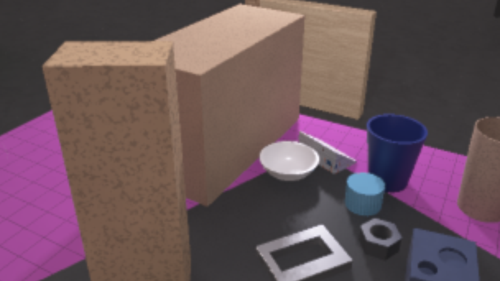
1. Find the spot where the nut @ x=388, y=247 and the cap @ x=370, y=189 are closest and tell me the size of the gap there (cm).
2.8cm
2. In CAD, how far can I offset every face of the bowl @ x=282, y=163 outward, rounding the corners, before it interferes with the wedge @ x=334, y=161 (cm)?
0.7cm
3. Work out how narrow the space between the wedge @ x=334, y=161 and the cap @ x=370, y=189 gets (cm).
4.6cm
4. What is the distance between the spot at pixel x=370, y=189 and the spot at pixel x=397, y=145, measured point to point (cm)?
6.1cm
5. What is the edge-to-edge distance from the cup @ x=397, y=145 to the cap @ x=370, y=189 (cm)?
1.2cm
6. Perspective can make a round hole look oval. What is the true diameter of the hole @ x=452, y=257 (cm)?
2.6cm
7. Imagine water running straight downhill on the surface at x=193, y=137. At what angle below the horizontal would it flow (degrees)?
90 degrees
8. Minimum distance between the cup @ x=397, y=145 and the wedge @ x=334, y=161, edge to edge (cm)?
2.8cm
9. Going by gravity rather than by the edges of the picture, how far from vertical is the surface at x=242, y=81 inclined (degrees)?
0 degrees
